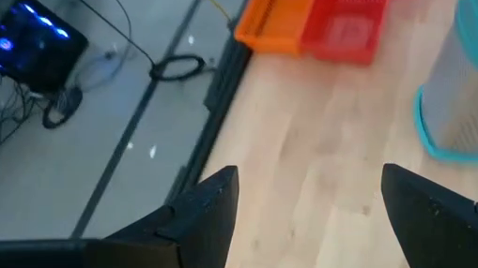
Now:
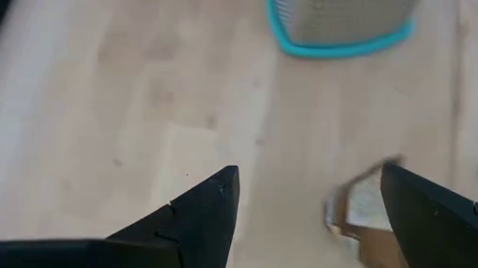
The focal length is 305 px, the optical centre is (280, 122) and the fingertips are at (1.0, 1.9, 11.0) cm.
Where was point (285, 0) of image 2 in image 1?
[436, 111]
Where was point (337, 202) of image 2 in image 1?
out of view
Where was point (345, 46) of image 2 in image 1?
out of view
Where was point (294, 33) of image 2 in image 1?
[442, 140]
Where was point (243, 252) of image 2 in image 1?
out of view
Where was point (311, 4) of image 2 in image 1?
[465, 114]
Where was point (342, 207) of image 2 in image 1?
out of view
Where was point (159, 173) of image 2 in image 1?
[323, 245]
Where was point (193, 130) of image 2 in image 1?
[352, 215]
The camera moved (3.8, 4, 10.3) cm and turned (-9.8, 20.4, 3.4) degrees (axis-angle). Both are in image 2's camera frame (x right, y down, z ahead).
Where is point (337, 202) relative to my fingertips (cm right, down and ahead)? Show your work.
Match in image 1: out of view, so can't triangulate
Depth by eye ≈ 26.9 cm
Right of the camera ≈ 5.1 cm
Down from the camera ≈ 7.2 cm
From the fingertips = (right, down, depth) - fingertips = (5.1, 7.2, 26.9) - (1.0, 1.9, 11.0) = (4.1, 5.3, 15.9) cm
Between the fingers? no
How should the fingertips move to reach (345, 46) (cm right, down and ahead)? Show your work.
Match in image 1: out of view, so can't triangulate
Depth by eye ≈ 31.2 cm
Right of the camera = (x - centre x) · depth / focal length = (345 - 280) · 31.2 / 305 = 6.6 cm
Down from the camera = (y - centre y) · depth / focal length = (46 - 122) · 31.2 / 305 = -7.8 cm
From the fingertips = (right, down, depth) - fingertips = (6.6, -7.8, 31.2) - (1.0, 1.9, 11.0) = (5.6, -9.7, 20.2) cm
Between the fingers? no
